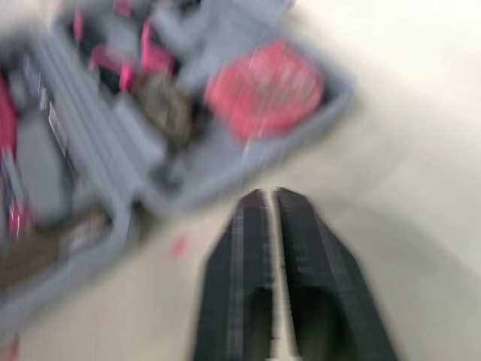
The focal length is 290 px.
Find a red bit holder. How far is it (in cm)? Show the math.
Pixel: (269, 89)
Edge pixels: (226, 124), (306, 60)
Size in pixels = sqrt((306 - 226)^2 + (124 - 60)^2) = 102 px
Physical size: about 5.7 cm
Distance = focal length * physical size / size in pixels = 290 * 5.7 / 102 = 16.2 cm
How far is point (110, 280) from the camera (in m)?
0.138
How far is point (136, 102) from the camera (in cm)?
16.8
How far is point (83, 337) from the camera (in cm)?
12.8
